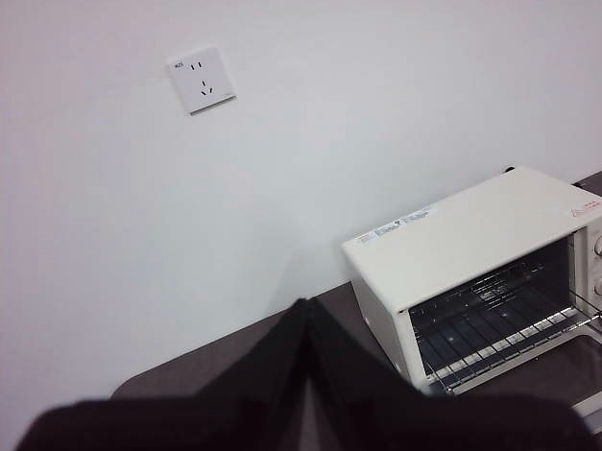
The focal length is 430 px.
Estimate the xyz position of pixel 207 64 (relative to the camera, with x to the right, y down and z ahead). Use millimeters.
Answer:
(-156, -271, 738)

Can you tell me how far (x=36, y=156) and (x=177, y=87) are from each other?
0.260 m

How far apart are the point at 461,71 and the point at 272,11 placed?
0.386 meters

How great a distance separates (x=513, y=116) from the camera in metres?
0.922

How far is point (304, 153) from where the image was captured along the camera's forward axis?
2.755 ft

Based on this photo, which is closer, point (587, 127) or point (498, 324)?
point (498, 324)

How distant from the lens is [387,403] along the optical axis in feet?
0.185

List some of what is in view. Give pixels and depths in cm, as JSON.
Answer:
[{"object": "wall socket", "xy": [201, 80], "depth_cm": 74.5}]

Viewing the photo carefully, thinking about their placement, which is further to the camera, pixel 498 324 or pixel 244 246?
pixel 244 246

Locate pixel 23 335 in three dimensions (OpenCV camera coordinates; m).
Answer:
(-0.532, 0.211, 0.848)

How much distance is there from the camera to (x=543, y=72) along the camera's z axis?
0.897 meters

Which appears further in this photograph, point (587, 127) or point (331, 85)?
point (587, 127)

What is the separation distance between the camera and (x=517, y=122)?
93.0 cm

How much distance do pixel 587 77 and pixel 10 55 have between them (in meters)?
1.089

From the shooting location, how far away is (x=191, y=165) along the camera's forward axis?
0.798 metres

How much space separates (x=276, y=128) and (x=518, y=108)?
522 millimetres

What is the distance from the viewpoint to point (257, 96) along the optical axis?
2.549 feet

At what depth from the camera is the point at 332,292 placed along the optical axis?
0.965 meters
